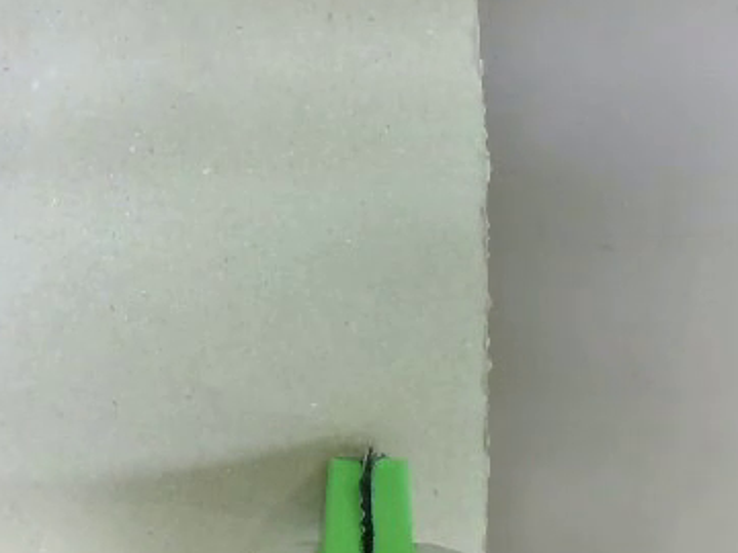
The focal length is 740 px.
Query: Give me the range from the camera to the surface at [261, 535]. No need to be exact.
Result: approx. 14 cm
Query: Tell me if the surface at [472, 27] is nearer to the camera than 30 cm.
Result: yes
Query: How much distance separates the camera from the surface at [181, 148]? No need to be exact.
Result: approx. 12 cm
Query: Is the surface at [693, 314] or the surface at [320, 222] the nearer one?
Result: the surface at [320, 222]
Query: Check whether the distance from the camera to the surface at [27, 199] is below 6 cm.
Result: no
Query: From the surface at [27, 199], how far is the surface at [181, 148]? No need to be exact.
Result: approx. 3 cm
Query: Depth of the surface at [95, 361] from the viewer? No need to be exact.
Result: approx. 13 cm
